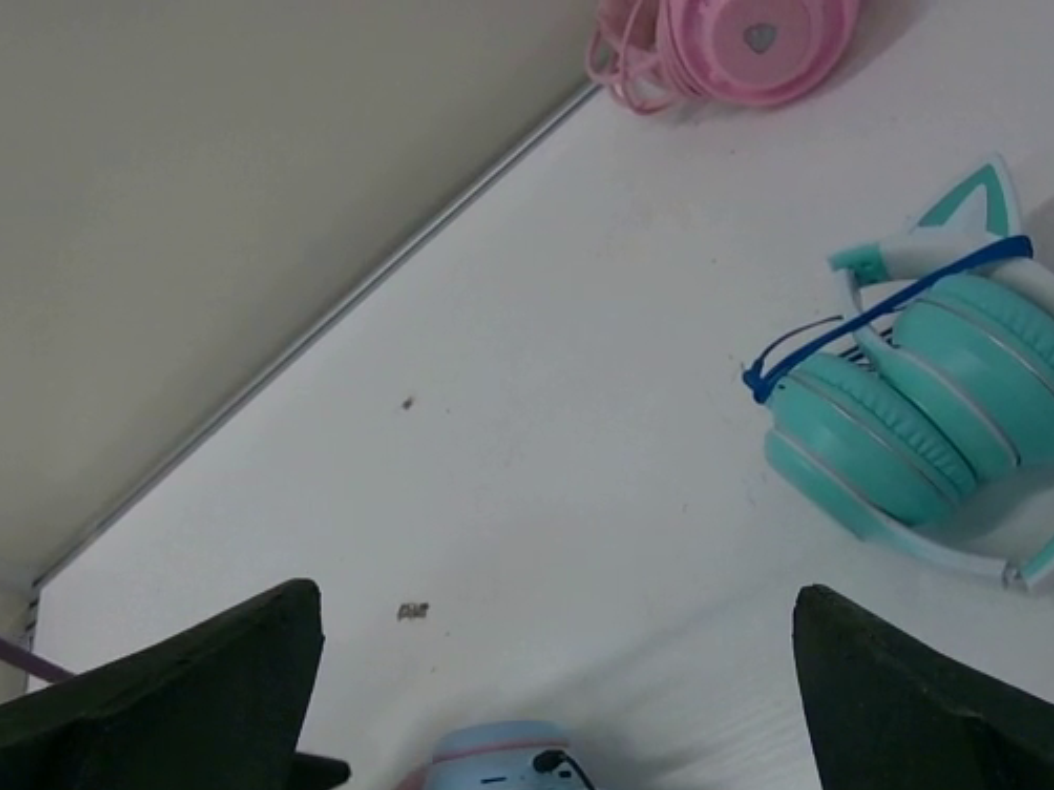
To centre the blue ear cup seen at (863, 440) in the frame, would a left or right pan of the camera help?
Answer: right
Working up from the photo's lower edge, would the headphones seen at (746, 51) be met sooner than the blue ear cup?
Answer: no
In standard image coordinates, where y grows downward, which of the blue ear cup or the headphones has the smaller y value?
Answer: the headphones
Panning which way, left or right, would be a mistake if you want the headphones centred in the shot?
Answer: left
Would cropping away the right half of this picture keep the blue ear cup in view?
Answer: no
